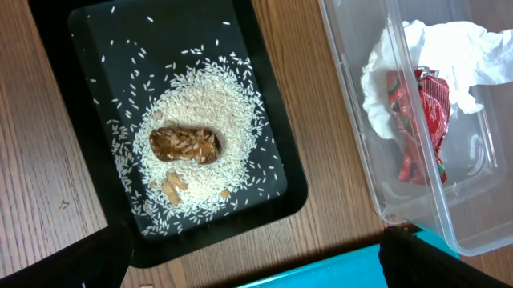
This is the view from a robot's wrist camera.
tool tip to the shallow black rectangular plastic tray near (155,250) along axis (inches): 5
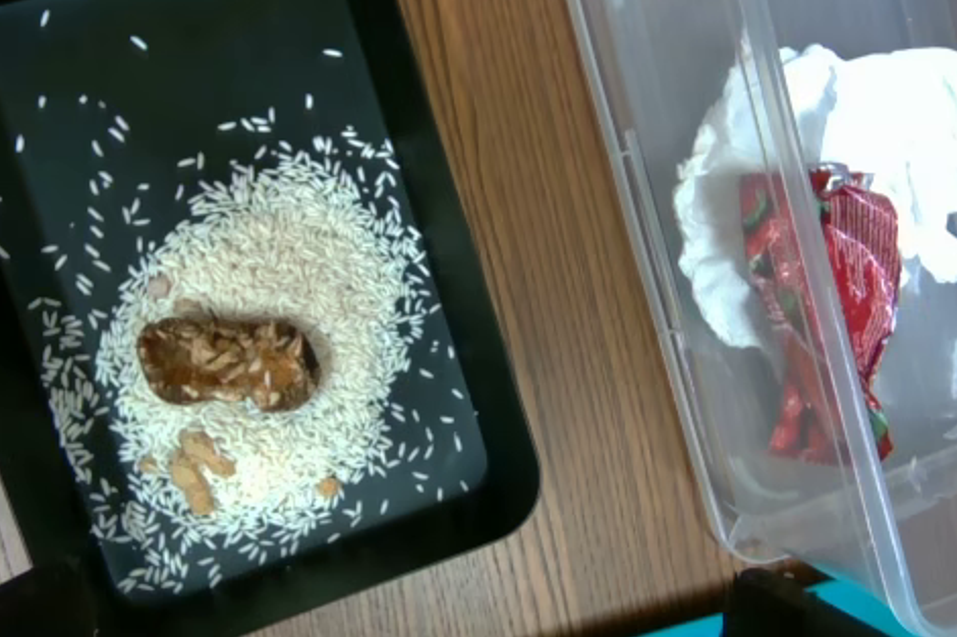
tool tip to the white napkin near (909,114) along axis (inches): 10
